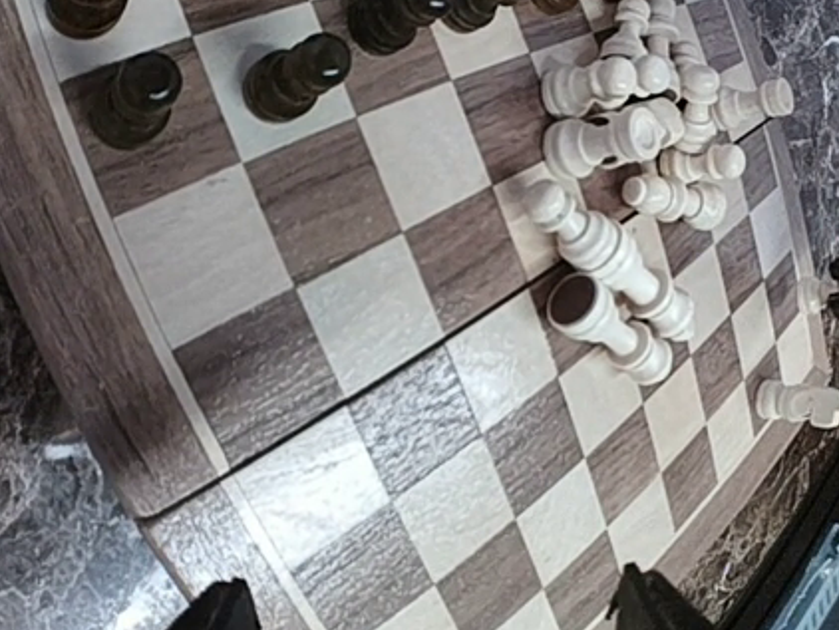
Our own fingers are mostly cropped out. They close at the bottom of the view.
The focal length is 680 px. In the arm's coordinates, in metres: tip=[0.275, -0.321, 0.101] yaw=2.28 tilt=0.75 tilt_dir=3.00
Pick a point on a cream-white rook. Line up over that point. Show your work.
Cream-white rook: at (593, 243)
Spot straight below the gripper: (277, 507)
Offset right in the image: about 0.083 m
Offset up in the image: about 0.059 m
Image right, in the arm's axes = (cos(yaw), sin(yaw)) = (cos(2.28), sin(2.28)) = (-0.651, 0.759)
Image up, in the arm's axes = (-sin(yaw), cos(yaw)) = (-0.759, -0.651)
Move = offset right * image right + offset up * image up = 0.083 * (-0.651, 0.759) + 0.059 * (-0.759, -0.651) = (-0.099, 0.025) m
Goal = tip + move = (0.275, -0.321) + (-0.099, 0.025) = (0.176, -0.296) m
Length of the move = sqrt((-0.099)^2 + 0.025^2) = 0.102 m
Already lined up (within 0.02 m)? 0.102 >= 0.02, so no
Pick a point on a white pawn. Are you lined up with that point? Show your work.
White pawn: at (581, 303)
Spot straight below the gripper: (277, 507)
Offset right in the image: about 0.080 m
Offset up in the image: about 0.044 m
Image right, in the arm's axes = (cos(yaw), sin(yaw)) = (cos(2.28), sin(2.28)) = (-0.651, 0.759)
Image up, in the arm's axes = (-sin(yaw), cos(yaw)) = (-0.759, -0.651)
Move = offset right * image right + offset up * image up = 0.080 * (-0.651, 0.759) + 0.044 * (-0.759, -0.651) = (-0.085, 0.032) m
Goal = tip + move = (0.275, -0.321) + (-0.085, 0.032) = (0.190, -0.289) m
Length of the move = sqrt((-0.085)^2 + 0.032^2) = 0.091 m
Lined up (within 0.02 m)? 0.091 >= 0.02, so no
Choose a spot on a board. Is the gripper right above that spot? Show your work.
Board: at (285, 318)
Spot straight below the gripper: (277, 507)
Offset right in the image: about 0.003 m
Offset up in the image: about 0.042 m
Image right, in the arm's axes = (cos(yaw), sin(yaw)) = (cos(2.28), sin(2.28)) = (-0.651, 0.759)
Image up, in the arm's axes = (-sin(yaw), cos(yaw)) = (-0.759, -0.651)
Move = offset right * image right + offset up * image up = 0.003 * (-0.651, 0.759) + 0.042 * (-0.759, -0.651) = (-0.034, -0.025) m
Goal = tip + move = (0.275, -0.321) + (-0.034, -0.025) = (0.241, -0.346) m
Length of the move = sqrt((-0.034)^2 + (-0.025)^2) = 0.042 m
Lined up (within 0.02 m)? 0.042 >= 0.02, so no
